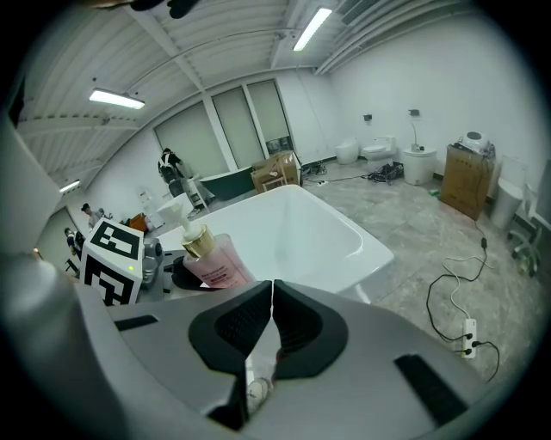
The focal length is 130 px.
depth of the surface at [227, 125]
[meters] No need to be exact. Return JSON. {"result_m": 2.88}
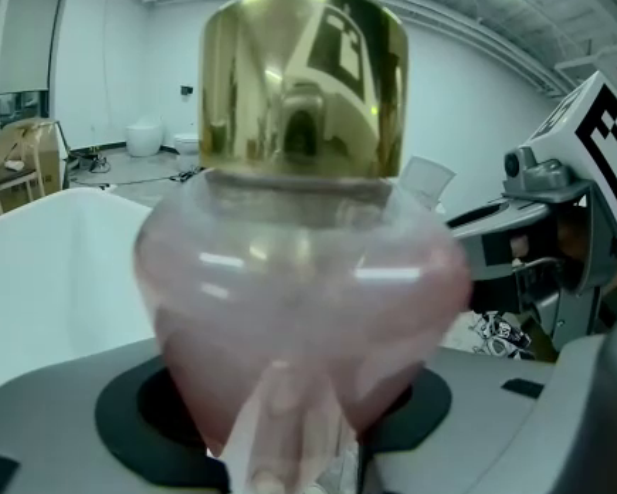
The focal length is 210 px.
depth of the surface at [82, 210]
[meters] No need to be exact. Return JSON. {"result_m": 0.41}
